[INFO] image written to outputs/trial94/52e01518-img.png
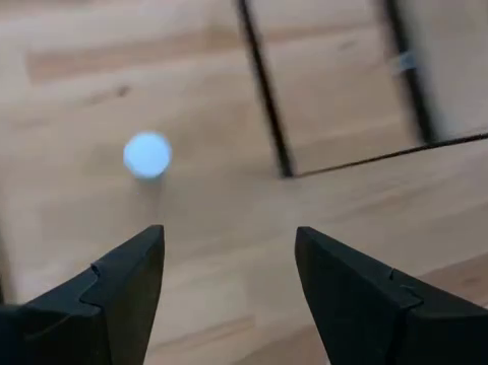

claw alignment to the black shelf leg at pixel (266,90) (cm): right by 3.9, then up by 3.6
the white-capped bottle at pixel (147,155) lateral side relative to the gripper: left
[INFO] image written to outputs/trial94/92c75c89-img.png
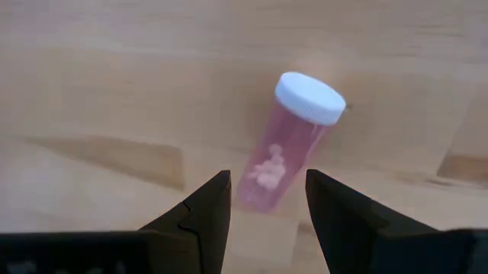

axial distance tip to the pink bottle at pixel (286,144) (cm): 1.1
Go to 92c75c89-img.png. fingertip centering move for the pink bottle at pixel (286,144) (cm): right by 0.7, then up by 1.2
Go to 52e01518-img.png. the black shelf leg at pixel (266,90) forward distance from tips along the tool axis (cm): 18.7
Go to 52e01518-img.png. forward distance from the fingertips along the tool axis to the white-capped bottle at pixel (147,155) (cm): 9.1
